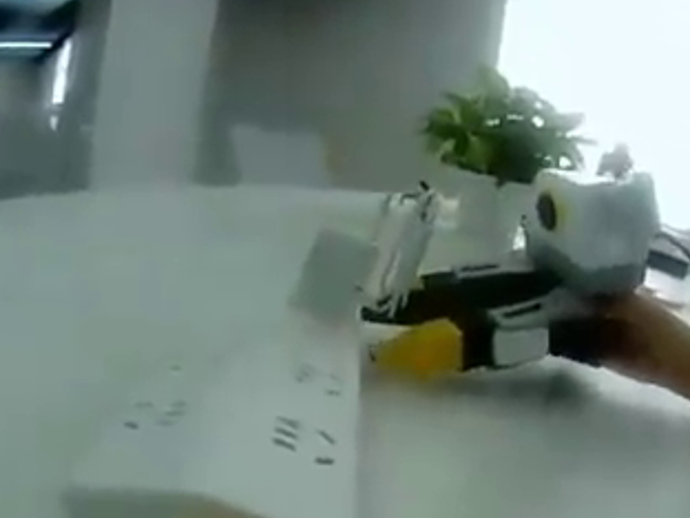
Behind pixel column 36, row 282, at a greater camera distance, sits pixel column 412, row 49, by 1979 millimeters.
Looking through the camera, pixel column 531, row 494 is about 184 millimeters away.
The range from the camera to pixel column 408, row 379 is 274 millimeters.
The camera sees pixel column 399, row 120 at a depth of 2404 millimeters.
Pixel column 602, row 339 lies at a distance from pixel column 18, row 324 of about 381 millimeters.
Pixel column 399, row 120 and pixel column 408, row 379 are 2288 millimeters apart.
